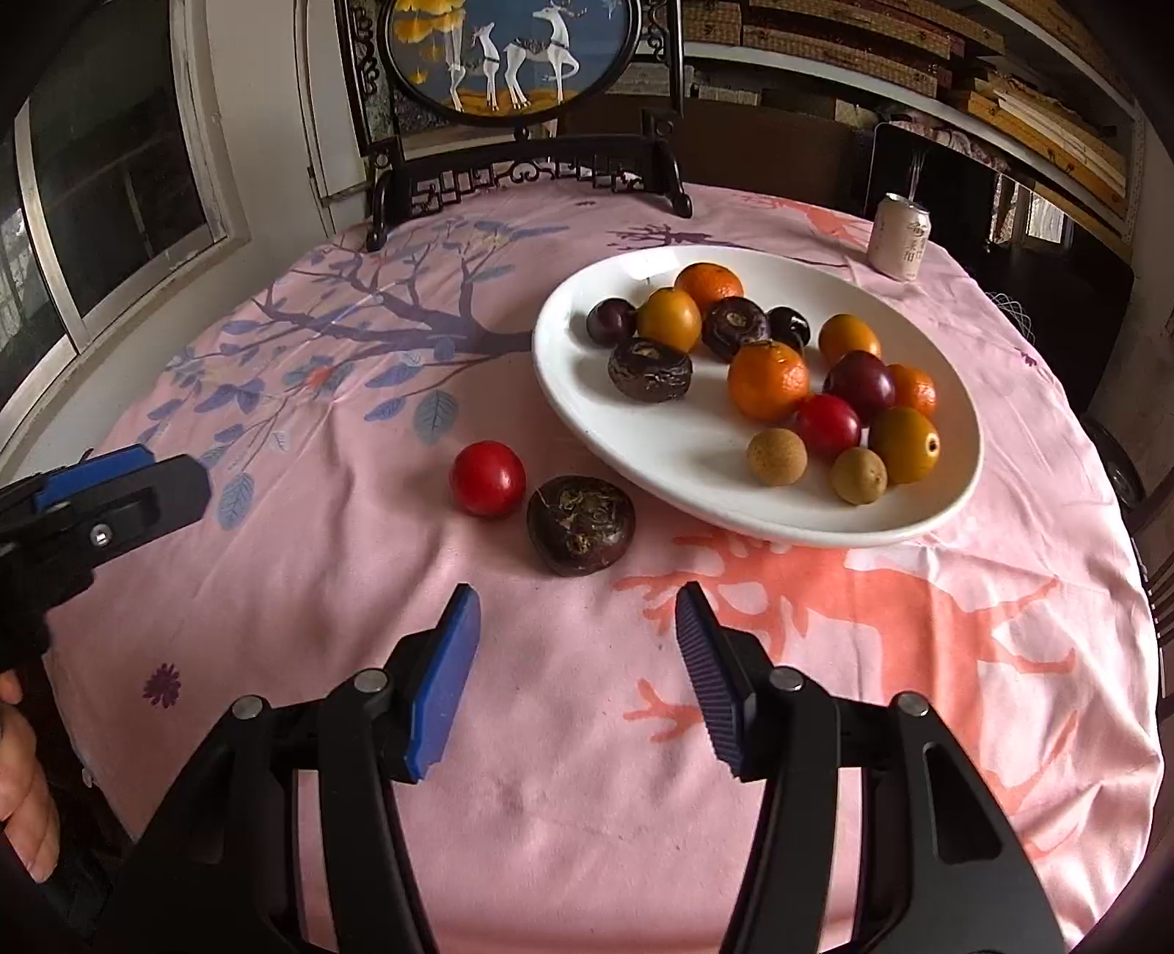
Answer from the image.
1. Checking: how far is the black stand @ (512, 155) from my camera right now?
44.8 centimeters
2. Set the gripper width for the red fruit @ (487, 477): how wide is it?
3.2 centimeters
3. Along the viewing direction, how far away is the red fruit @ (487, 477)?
17.7 centimeters
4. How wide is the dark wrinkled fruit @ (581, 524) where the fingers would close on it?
4.0 centimeters
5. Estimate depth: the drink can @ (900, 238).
33.4 centimeters
